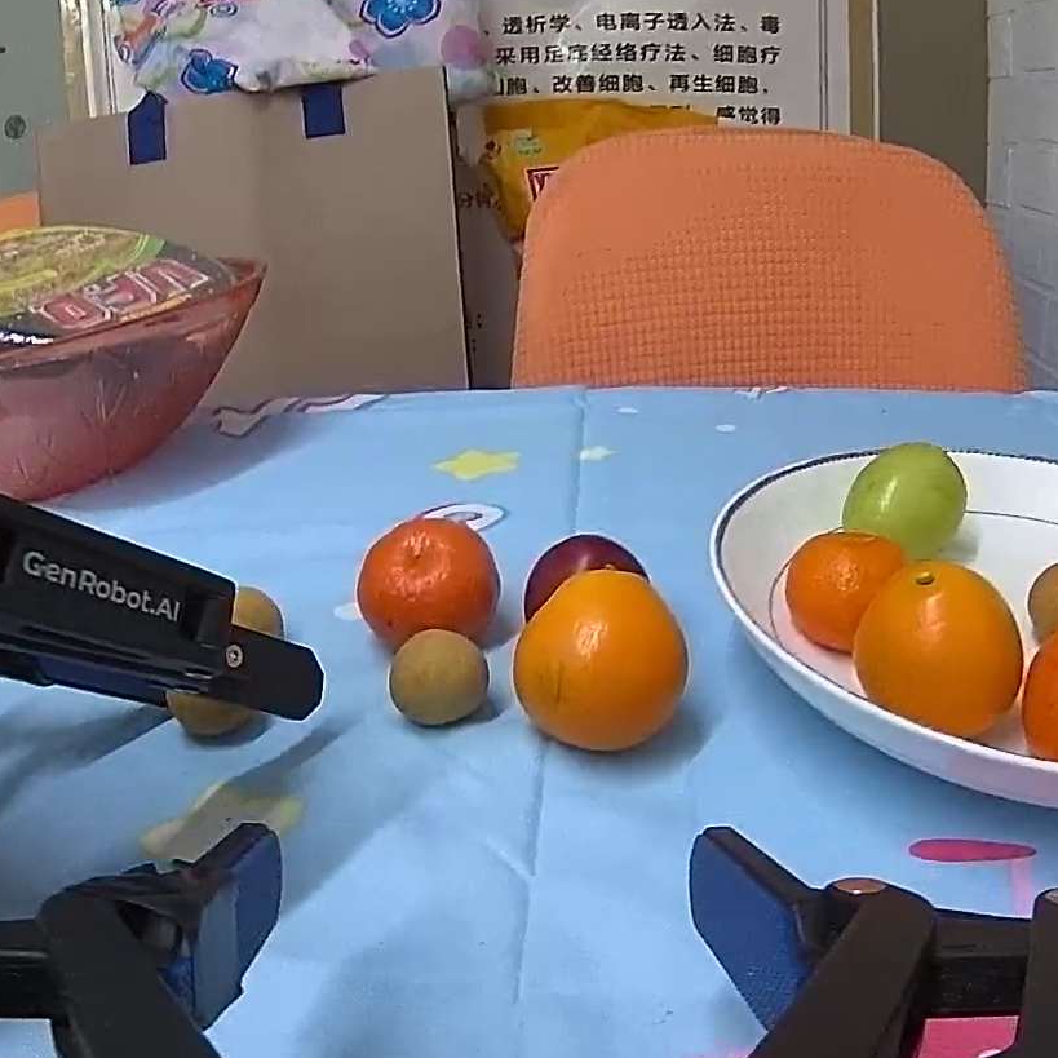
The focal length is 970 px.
[request] Using the orange at (935, 646) as the anchor, say whether the tangerine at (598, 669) is right or left of it in the image.
[reply] left
[request] On screen, must the tangerine move down or up to reach the green fruit at (907, 495)?
[reply] up
[request] If the robot picked up the tangerine, would it need to carry it left or right to reach the green fruit at (907, 495)?
[reply] right
[request] In terms of width, is the tangerine larger than 0.026 m? Write 1 for yes and 0 for no.
[reply] 1
